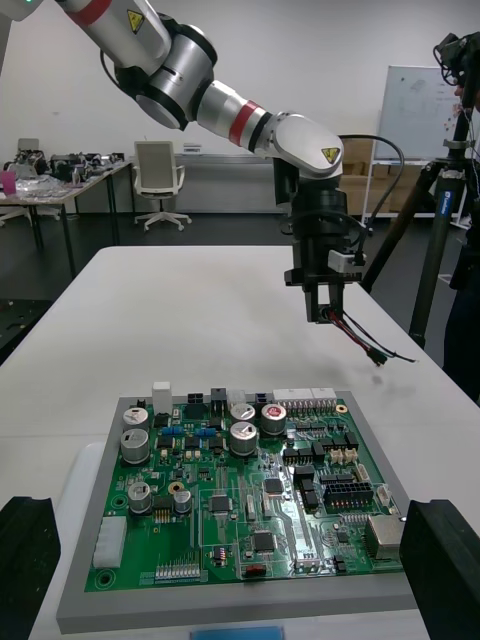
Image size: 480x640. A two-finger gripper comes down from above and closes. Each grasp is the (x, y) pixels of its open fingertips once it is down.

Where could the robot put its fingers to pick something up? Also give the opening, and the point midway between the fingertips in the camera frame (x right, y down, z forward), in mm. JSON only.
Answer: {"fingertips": [[150, 533], [155, 475]], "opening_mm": 39, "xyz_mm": [-47, 105, 226]}

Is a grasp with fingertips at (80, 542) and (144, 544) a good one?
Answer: Yes

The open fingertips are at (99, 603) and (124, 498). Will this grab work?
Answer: No

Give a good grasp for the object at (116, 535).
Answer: [[77, 547], [146, 541]]

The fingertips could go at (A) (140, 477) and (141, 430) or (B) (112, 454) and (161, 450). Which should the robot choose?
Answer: B

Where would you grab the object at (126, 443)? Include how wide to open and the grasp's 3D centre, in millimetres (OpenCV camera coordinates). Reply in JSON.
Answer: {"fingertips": [[106, 459], [166, 446]], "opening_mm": 39, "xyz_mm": [-64, 87, 258]}

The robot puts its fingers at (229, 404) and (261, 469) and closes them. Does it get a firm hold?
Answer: Yes

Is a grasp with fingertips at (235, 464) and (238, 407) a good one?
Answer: Yes

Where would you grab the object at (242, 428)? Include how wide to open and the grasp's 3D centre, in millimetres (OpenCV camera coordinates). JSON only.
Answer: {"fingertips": [[237, 401], [248, 474]], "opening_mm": 71, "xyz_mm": [6, 79, 276]}

